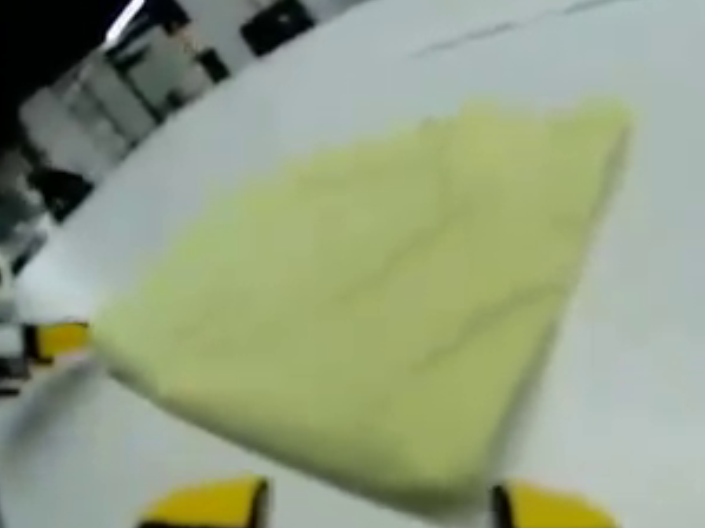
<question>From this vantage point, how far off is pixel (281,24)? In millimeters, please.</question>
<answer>2496 mm</answer>
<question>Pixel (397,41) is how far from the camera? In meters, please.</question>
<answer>0.596 m</answer>
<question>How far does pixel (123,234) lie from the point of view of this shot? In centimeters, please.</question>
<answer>68.2 cm</answer>
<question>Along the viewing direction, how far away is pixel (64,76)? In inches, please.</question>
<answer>201.8 in</answer>
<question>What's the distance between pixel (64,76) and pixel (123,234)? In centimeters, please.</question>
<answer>597.7 cm</answer>
